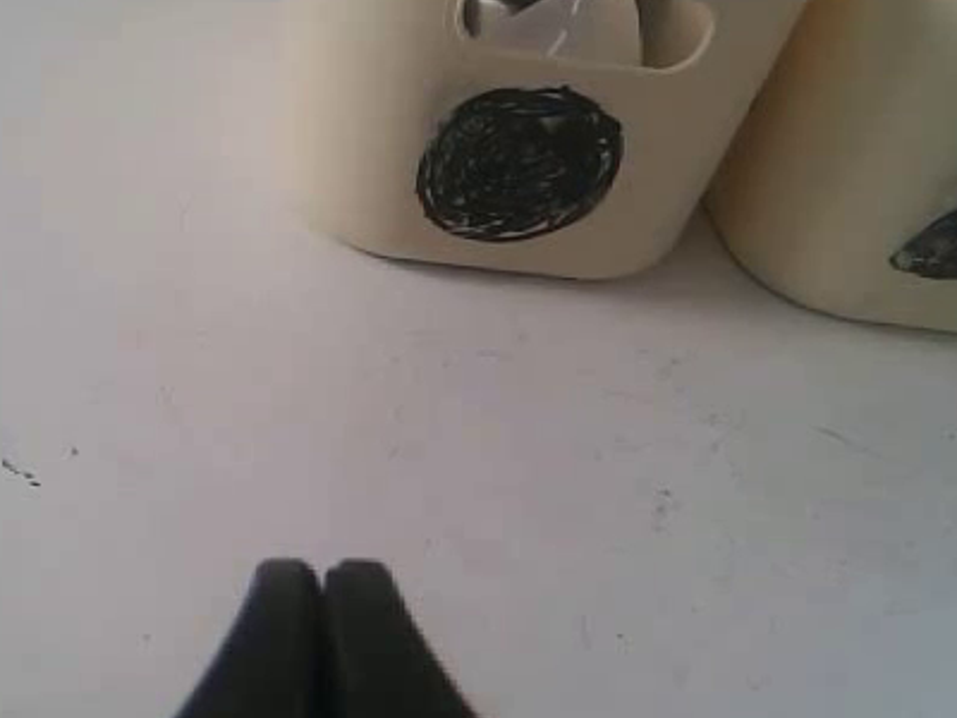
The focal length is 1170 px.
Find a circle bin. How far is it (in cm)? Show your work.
Location: (443, 147)
Opposite edges: (288, 44), (781, 44)
Size in pixels = 781 - 288 = 493 px
Physical size ≈ 15.6 cm
Distance from the camera = focal length × physical size / size in pixels = 1170 × 15.6 / 493 = 37.0 cm
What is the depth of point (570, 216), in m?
0.40
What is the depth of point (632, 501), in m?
0.35
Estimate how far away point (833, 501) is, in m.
0.36
